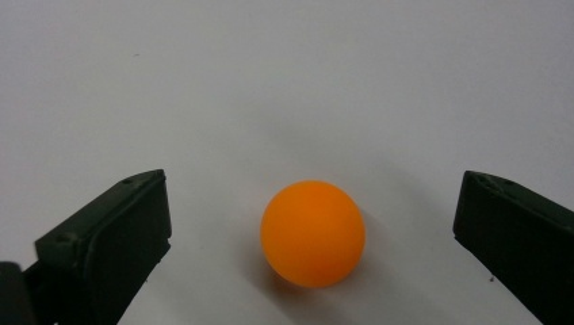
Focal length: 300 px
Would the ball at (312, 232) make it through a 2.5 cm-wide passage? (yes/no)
no
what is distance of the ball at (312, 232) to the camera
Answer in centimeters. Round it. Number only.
10
